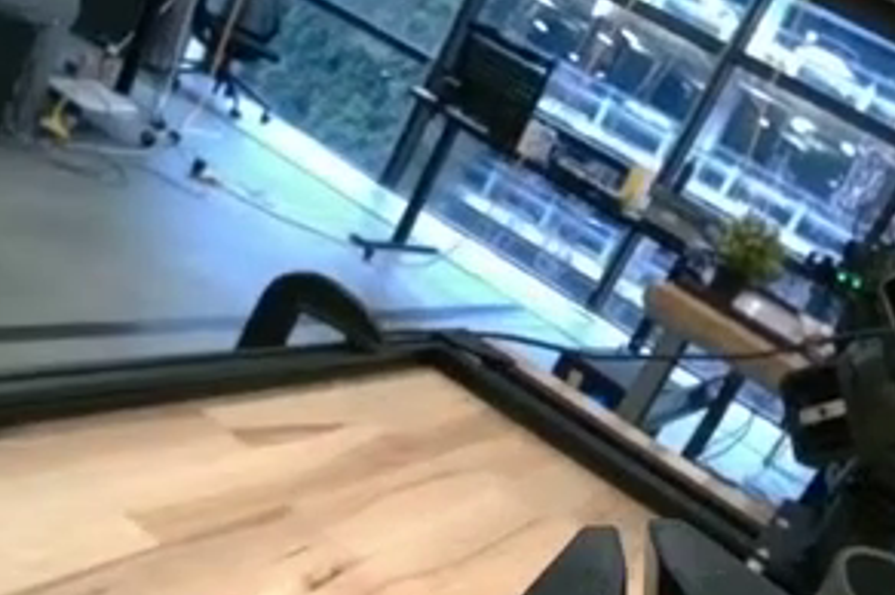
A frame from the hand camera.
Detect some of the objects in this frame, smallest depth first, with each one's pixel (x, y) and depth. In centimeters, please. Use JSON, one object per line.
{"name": "black office chair", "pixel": [295, 299], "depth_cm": 73.7}
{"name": "standing desk", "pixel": [681, 317], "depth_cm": 202.3}
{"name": "standing desk", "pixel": [660, 225], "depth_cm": 427.9}
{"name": "black computer monitor", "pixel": [495, 81], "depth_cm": 441.5}

